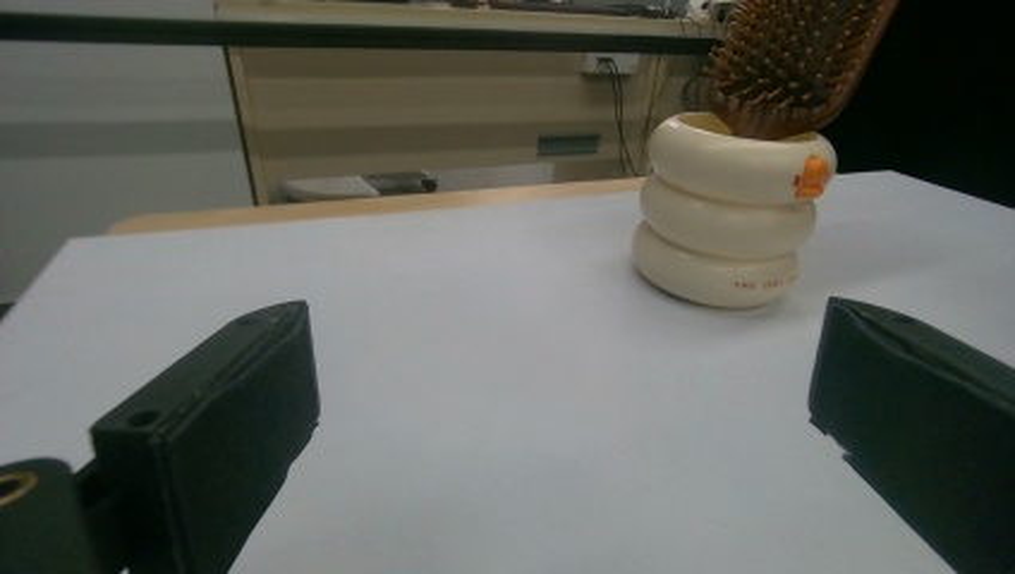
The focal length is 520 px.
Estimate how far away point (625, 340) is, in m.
0.28
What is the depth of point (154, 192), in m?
1.22
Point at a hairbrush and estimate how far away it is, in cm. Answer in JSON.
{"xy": [791, 56], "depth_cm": 28.6}
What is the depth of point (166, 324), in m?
0.27
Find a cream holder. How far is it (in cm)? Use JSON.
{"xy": [731, 187], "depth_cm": 27.3}
